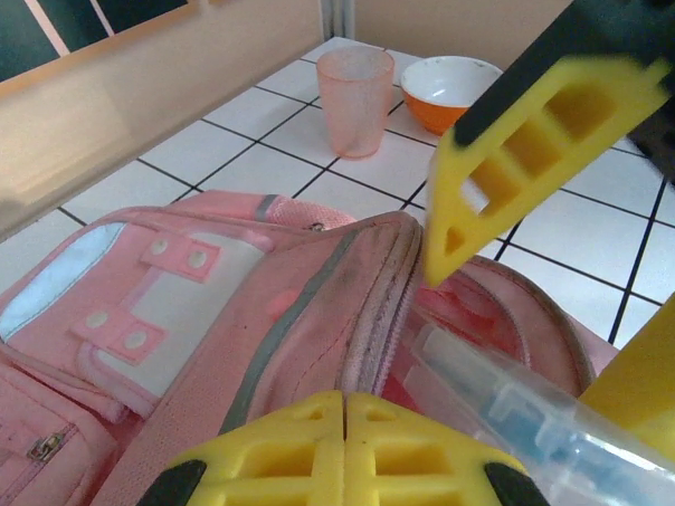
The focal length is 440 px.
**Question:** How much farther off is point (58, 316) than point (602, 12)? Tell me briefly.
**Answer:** 7.4in behind.

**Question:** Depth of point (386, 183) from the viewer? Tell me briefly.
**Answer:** Roughly 18.0in from the viewpoint.

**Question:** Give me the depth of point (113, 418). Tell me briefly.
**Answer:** Point (113, 418) sits about 8.6in away.

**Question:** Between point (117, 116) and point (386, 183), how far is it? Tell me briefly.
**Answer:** Around 12.5in.

